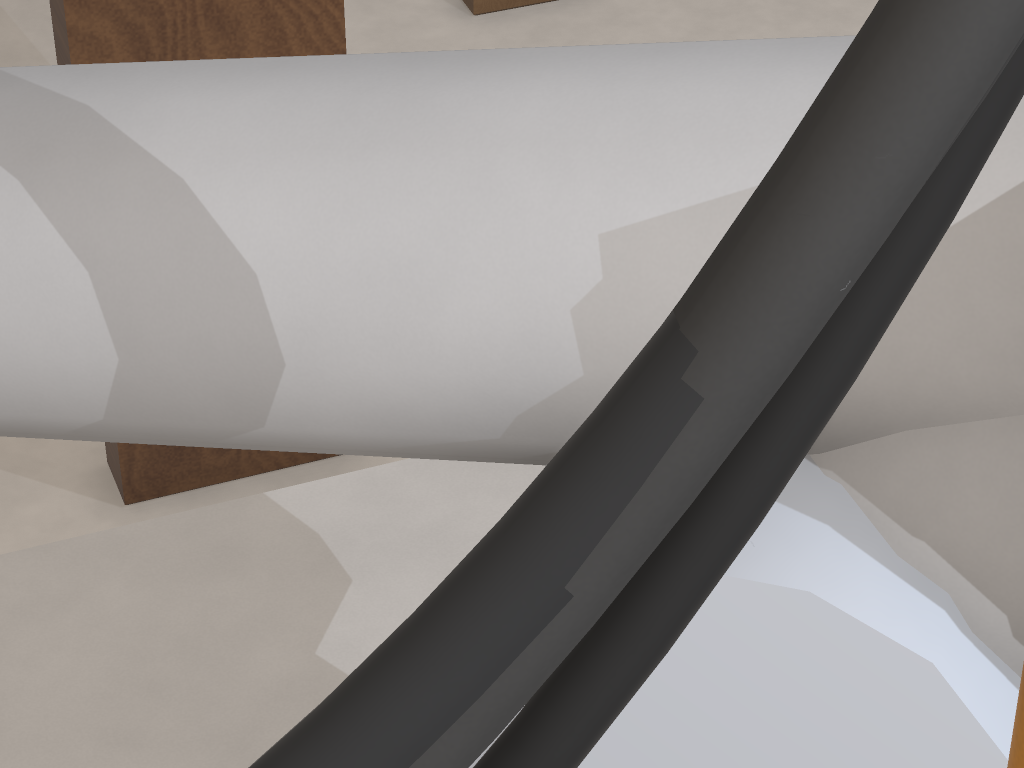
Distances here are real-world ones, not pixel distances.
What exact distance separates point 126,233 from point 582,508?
0.238 metres

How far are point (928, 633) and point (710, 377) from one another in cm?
17.0

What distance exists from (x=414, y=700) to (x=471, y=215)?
0.188 m

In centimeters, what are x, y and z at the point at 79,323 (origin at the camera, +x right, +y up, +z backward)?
(-8.3, 1.2, -48.8)

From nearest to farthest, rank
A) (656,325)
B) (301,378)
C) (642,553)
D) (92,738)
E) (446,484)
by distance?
(642,553) → (656,325) → (301,378) → (92,738) → (446,484)

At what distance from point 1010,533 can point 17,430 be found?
219 millimetres

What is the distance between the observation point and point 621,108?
437mm

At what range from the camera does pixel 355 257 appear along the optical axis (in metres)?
0.453

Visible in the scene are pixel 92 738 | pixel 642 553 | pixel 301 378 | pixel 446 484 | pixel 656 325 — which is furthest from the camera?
pixel 446 484

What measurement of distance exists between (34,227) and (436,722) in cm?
24.7

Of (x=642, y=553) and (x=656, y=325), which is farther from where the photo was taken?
(x=656, y=325)

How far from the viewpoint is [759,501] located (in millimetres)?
266

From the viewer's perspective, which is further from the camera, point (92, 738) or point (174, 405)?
point (92, 738)

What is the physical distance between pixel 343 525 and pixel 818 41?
327mm

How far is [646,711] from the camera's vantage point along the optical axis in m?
0.430

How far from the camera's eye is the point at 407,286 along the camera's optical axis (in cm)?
44.9

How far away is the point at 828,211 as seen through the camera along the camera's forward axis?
245mm

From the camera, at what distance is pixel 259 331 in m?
0.468

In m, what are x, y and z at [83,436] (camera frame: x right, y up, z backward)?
(-0.088, -0.011, -0.524)

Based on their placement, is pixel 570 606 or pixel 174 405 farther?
pixel 174 405

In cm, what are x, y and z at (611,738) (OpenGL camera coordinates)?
(1.7, -6.1, -43.6)

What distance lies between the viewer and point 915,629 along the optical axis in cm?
40.9

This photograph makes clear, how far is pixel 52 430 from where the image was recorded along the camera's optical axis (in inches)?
20.60
